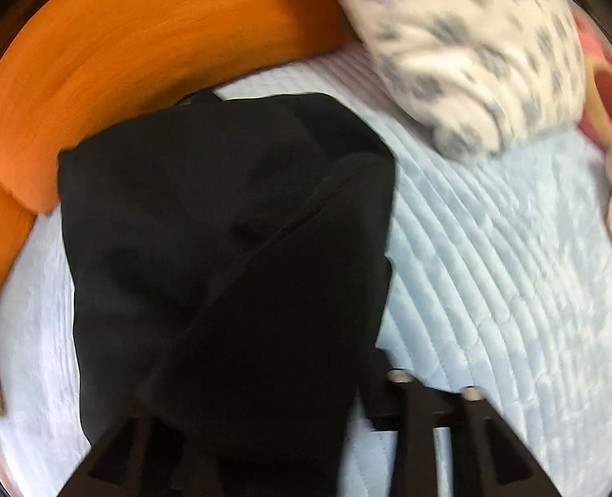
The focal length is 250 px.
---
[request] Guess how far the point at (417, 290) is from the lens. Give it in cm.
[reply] 14.1 centimetres
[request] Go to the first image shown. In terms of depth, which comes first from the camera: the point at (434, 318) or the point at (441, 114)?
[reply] the point at (434, 318)
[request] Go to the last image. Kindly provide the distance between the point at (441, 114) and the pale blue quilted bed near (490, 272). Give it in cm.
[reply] 12.7 centimetres
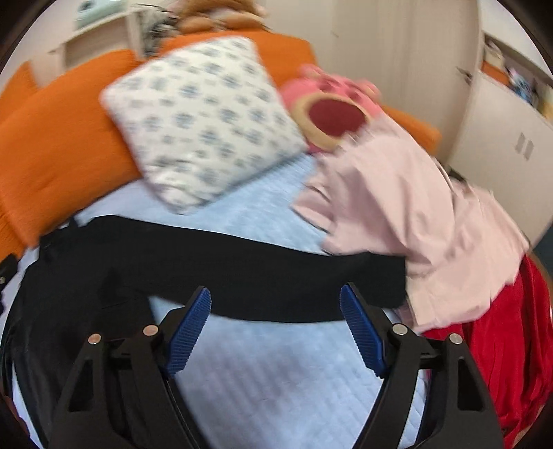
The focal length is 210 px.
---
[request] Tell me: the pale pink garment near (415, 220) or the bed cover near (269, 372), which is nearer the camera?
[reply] the bed cover
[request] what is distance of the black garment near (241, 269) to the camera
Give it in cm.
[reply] 28.4 centimetres
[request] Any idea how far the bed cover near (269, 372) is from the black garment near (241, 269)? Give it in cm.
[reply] 14.3 centimetres
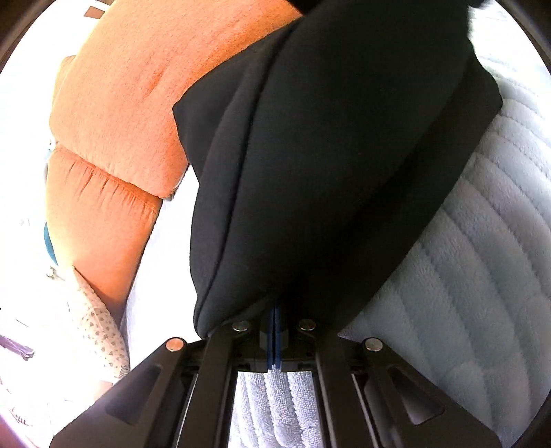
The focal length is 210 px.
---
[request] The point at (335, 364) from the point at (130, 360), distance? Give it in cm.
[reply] 63.4 centimetres
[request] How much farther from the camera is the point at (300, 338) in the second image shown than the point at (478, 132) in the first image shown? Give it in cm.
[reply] 7.0 centimetres
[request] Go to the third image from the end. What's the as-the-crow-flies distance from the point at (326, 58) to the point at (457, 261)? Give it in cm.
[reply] 29.3 centimetres
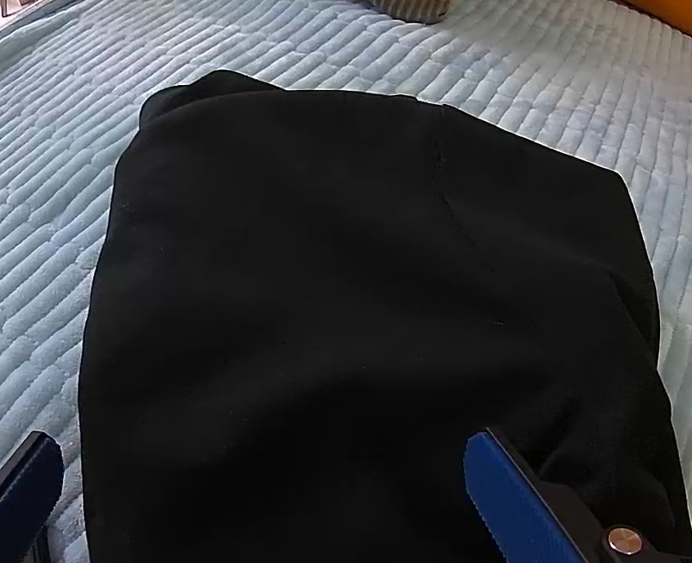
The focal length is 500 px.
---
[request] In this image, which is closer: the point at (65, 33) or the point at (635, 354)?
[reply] the point at (635, 354)
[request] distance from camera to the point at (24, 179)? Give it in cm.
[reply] 34.2 centimetres
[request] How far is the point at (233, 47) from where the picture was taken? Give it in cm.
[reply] 45.5 centimetres
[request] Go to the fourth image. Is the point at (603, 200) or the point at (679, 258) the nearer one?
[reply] the point at (603, 200)
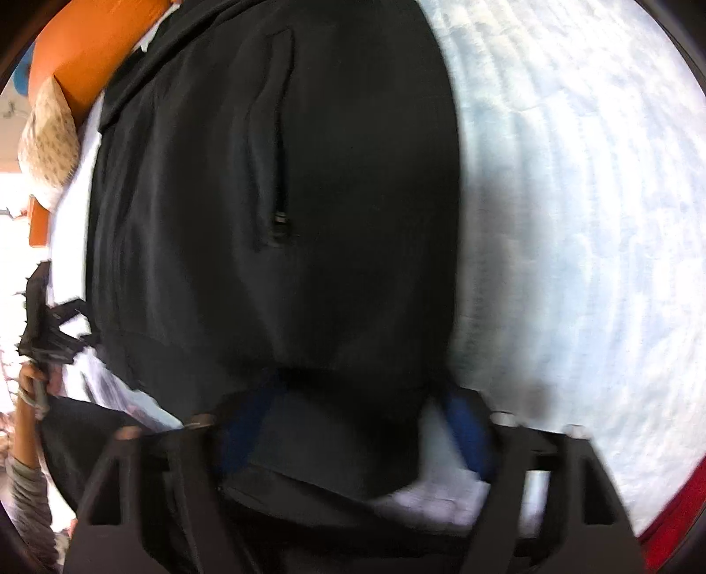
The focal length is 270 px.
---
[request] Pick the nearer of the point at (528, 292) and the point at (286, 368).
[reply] the point at (528, 292)
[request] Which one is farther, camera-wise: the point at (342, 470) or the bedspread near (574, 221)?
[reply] the point at (342, 470)
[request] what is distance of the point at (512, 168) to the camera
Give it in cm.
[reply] 8.8 centimetres
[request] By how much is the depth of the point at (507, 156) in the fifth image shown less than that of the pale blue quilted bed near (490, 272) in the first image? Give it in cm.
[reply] 4.9 centimetres
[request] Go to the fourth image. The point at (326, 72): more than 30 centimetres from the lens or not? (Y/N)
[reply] Y
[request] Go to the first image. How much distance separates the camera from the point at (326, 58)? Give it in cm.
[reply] 25.7 centimetres
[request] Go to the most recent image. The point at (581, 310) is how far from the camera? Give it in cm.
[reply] 8.6 centimetres
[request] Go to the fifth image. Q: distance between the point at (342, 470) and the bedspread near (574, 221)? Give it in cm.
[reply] 15.2 centimetres
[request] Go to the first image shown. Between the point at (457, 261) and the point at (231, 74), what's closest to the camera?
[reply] the point at (457, 261)
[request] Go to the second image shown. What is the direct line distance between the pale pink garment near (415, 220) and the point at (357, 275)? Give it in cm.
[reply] 10.3 centimetres
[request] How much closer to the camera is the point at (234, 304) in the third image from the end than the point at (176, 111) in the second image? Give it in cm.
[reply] 22.2 centimetres
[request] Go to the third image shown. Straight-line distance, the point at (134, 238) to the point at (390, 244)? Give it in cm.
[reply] 56.2 centimetres
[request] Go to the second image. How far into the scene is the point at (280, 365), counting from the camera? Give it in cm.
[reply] 19.9 centimetres
